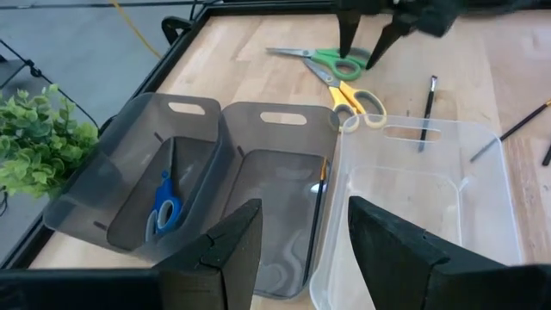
For a person facing the camera, which one is on their left, the plant or the blue-handled scissors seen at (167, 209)?
=> the blue-handled scissors
Quick one: tapping the blue-handled scissors to move it farther from the plant. right or left side, as seen in the image?
=> left
Trimming the image from the bottom edge upward, which of the blue-handled scissors or the plant stays visible longer?
=> the plant
